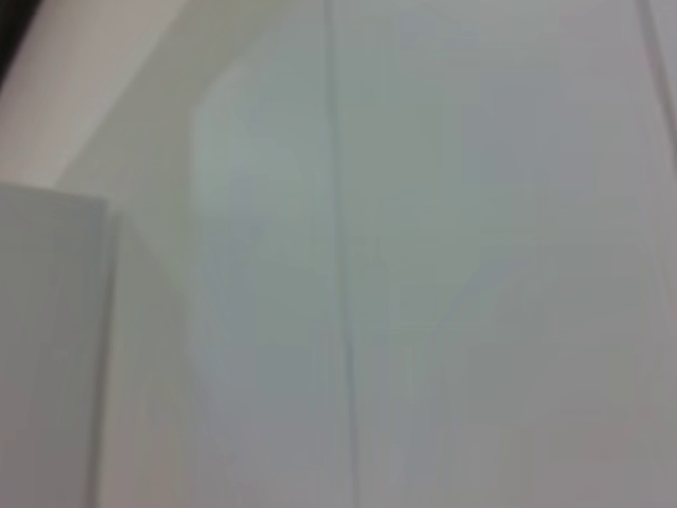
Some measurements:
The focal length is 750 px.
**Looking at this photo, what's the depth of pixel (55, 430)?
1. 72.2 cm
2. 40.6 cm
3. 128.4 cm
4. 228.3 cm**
3

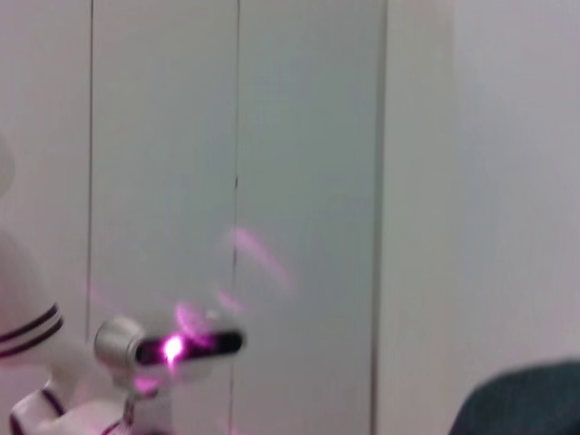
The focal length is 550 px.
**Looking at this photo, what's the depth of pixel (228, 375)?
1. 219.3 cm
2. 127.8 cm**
2

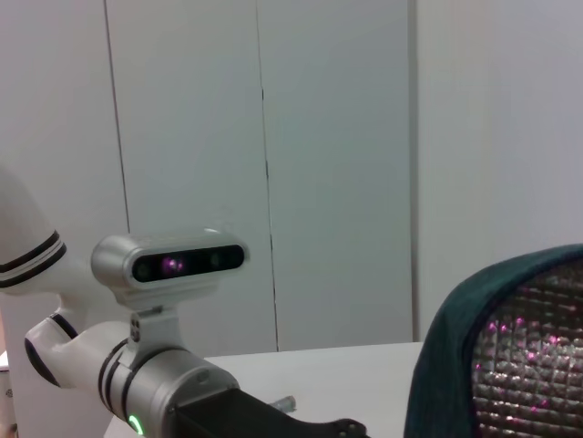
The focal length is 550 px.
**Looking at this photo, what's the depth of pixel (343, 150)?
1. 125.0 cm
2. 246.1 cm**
1

